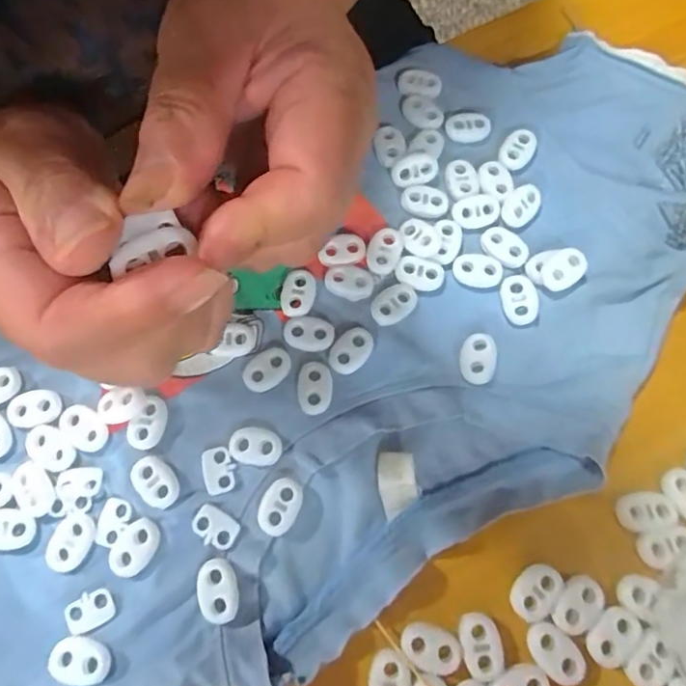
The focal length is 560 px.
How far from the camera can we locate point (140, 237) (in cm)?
13.2

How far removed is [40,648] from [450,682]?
0.507ft

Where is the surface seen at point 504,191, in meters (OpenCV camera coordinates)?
(0.076, -0.073, 0.268)

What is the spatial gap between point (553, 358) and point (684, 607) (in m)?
0.098

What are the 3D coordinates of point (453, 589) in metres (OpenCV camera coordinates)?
(0.042, 0.095, 0.233)

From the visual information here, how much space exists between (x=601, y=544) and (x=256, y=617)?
140mm

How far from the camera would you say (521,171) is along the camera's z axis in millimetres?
278

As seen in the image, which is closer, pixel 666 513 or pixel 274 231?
pixel 274 231

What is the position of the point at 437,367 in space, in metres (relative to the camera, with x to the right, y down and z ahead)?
(0.041, 0.010, 0.254)

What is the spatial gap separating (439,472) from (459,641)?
0.061 metres

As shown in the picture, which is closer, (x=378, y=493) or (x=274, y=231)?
(x=274, y=231)

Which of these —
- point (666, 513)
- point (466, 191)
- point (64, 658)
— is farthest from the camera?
point (466, 191)

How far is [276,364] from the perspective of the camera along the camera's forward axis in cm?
24.6

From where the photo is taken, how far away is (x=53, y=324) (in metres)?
0.122

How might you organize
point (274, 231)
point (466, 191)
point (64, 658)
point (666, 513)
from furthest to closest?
point (466, 191), point (666, 513), point (64, 658), point (274, 231)

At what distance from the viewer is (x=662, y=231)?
27.3 centimetres

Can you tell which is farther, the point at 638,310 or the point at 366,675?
the point at 638,310

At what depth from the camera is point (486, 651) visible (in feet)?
0.736

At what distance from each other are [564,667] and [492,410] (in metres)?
0.095

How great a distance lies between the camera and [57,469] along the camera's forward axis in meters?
0.231

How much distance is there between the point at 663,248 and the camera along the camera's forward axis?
270 mm

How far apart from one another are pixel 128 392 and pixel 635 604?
0.214 m

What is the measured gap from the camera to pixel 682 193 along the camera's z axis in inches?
10.94
